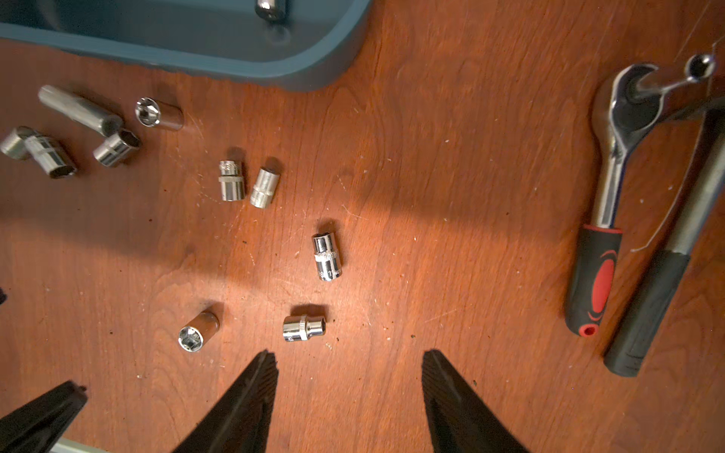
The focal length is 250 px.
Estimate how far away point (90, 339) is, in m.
0.22
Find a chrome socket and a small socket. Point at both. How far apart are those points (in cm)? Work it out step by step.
Chrome socket: at (326, 244), depth: about 16.9 cm
Small socket: at (300, 327), depth: about 18.1 cm
Difference across the image: about 5.9 cm
Depth difference = 18.1 - 16.9 = 1.2 cm
Distance = sqrt(difference across the image^2 + depth difference^2) = sqrt(5.9^2 + 1.2^2) = 6.0 cm
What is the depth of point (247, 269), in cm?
19.4
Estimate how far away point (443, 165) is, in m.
0.17
